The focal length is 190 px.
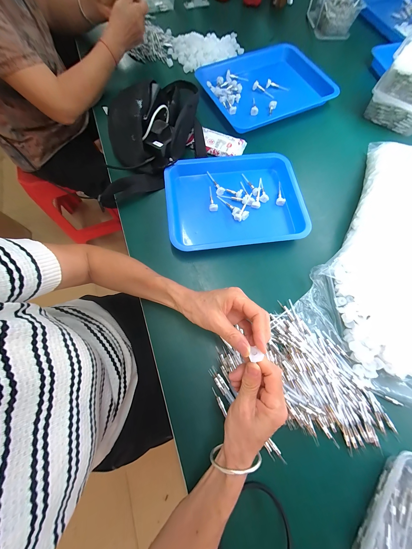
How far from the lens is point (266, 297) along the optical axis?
0.37m

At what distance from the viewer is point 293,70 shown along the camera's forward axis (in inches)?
25.09

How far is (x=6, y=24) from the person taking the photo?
37.7 cm

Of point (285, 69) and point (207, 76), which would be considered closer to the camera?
point (207, 76)

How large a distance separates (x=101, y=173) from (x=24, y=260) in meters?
0.46

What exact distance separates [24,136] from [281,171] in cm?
76.1

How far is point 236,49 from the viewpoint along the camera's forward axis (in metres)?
0.63

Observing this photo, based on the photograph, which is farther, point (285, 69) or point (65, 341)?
point (285, 69)

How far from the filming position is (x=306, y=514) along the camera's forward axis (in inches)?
11.64

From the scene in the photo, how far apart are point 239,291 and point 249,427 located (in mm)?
152

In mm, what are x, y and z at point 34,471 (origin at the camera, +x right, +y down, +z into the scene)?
(-178, 204, 201)

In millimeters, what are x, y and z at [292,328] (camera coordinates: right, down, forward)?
(151, 94, 341)

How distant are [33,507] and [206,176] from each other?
0.56m

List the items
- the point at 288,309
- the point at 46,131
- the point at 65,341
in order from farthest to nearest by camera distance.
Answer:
the point at 46,131
the point at 288,309
the point at 65,341

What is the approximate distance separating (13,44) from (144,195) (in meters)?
0.37

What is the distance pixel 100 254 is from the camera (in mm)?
334

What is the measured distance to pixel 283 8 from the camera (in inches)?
29.07

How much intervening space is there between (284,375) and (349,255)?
269 mm

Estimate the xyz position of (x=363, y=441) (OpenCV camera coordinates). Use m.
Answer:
(0.241, 0.255, 0.298)

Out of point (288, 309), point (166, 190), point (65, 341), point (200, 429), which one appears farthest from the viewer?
point (166, 190)

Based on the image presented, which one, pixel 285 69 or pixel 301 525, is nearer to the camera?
pixel 301 525

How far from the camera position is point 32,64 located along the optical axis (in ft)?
1.34

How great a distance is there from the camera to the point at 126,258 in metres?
0.34
